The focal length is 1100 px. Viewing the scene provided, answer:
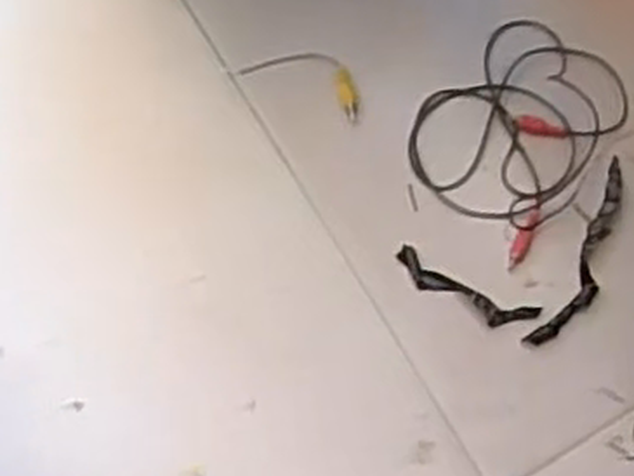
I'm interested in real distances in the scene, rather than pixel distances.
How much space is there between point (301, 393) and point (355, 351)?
4.6 cm

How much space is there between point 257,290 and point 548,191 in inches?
8.55

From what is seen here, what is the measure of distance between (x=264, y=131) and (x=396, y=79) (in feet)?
0.349

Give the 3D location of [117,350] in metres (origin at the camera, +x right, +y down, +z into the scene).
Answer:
(-0.135, 0.077, 0.772)

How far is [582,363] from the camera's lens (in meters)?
0.733

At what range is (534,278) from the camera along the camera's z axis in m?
0.757

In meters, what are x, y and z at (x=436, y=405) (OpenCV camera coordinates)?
(0.081, 0.114, 0.741)

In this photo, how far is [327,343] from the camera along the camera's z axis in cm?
76.5

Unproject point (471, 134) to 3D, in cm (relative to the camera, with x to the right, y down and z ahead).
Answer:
(11.3, -7.6, 79.9)

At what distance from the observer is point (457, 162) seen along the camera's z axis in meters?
0.794

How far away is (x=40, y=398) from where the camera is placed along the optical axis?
763mm

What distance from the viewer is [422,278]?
0.769m

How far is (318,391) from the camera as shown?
757mm

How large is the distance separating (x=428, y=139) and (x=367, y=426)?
0.214m

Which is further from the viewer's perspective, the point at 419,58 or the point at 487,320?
the point at 419,58

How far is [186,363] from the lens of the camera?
2.525 feet

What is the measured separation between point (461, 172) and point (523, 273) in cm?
8.8

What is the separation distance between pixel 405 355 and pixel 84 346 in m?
0.218

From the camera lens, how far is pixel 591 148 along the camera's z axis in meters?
0.782
